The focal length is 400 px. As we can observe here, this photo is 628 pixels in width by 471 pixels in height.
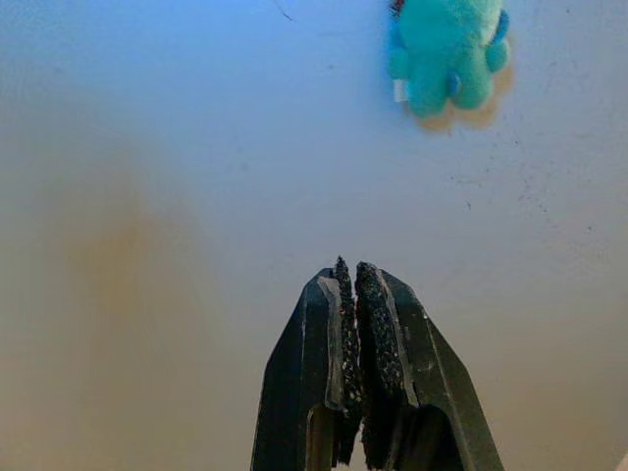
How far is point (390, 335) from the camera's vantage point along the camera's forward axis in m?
0.080

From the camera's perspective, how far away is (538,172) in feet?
1.075

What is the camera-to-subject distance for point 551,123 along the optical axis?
1.019 ft

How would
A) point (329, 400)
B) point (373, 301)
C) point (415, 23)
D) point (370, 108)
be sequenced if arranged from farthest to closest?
point (370, 108) > point (415, 23) > point (373, 301) > point (329, 400)

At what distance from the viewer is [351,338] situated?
83 mm

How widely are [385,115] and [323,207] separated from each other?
0.304 feet

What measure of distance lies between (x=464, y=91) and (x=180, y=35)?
0.701ft

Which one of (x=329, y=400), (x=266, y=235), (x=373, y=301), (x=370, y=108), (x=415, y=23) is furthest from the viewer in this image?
(x=266, y=235)

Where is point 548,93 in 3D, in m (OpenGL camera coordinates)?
(0.178, 0.104, -0.301)

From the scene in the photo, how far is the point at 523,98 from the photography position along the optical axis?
0.303 metres

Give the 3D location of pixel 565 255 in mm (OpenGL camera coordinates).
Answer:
(227, -22, -358)

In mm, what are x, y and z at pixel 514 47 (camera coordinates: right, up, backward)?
(145, 133, -286)

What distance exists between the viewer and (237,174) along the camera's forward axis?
34.0 centimetres

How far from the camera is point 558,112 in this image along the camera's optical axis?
1.007 ft

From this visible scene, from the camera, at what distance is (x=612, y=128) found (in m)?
0.311

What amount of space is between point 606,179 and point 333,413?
14.22 inches

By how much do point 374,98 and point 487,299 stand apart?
218 mm

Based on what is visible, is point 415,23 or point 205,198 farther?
point 205,198

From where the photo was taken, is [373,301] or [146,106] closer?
[373,301]

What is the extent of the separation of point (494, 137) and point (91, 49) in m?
0.321

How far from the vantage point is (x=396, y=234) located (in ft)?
1.167

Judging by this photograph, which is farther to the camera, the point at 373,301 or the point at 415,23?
the point at 415,23
